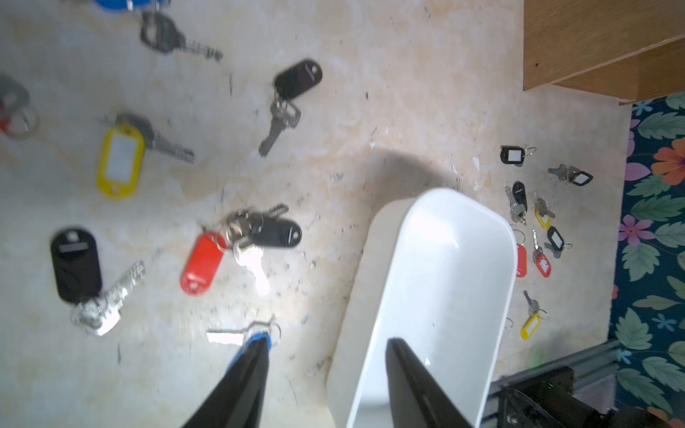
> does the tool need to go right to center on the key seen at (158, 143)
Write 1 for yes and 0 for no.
0
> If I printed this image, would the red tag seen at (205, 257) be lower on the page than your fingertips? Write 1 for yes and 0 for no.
0.
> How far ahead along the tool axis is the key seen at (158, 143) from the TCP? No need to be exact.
Something like 118 millimetres.
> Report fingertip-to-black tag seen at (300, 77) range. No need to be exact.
roughly 205 millimetres
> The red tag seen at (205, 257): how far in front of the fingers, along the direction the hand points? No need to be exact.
It's 94 millimetres.
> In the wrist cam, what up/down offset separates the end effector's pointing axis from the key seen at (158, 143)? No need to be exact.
Moving 52 millimetres up aligns it.
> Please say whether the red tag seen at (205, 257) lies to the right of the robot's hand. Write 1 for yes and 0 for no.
0
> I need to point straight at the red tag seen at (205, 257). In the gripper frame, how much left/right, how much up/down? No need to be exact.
Move 103 millimetres left and 28 millimetres down.
